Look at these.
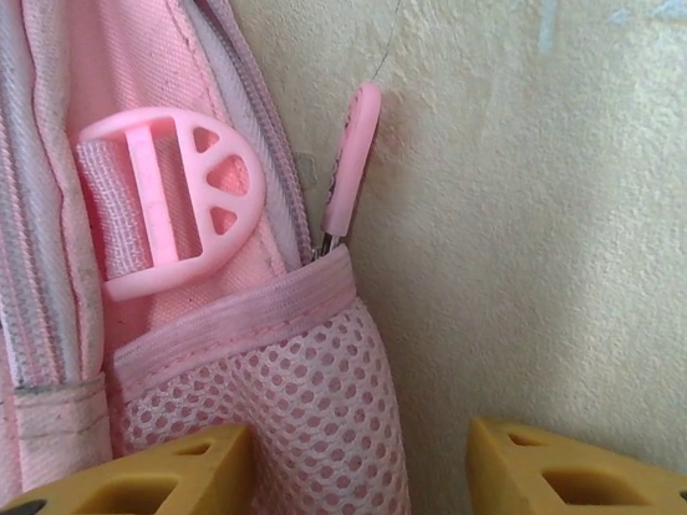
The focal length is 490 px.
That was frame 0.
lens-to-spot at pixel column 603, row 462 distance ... 7.0 cm.
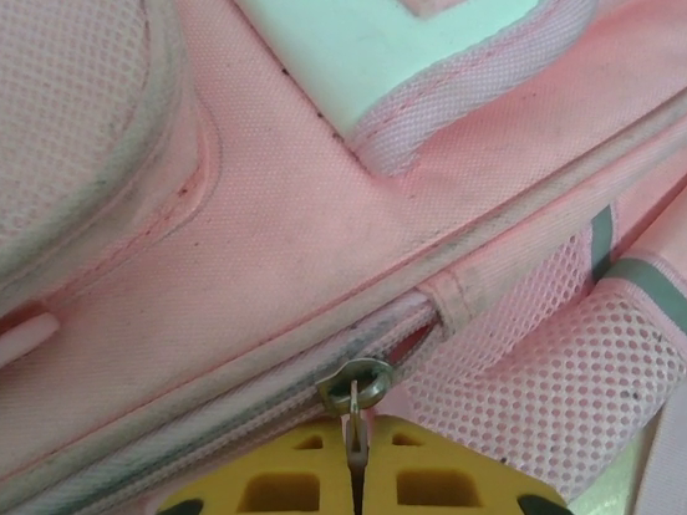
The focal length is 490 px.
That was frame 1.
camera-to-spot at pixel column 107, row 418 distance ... 8.6 cm.
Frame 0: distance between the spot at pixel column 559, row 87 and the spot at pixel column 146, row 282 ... 7.8 cm.
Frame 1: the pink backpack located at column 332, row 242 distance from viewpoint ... 9.5 cm.
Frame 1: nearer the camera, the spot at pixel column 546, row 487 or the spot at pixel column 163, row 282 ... The spot at pixel column 546, row 487.
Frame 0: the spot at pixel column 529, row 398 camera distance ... 8.8 cm.
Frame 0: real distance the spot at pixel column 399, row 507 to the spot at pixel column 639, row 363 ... 4.6 cm.
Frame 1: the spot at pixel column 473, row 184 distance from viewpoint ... 10.3 cm.
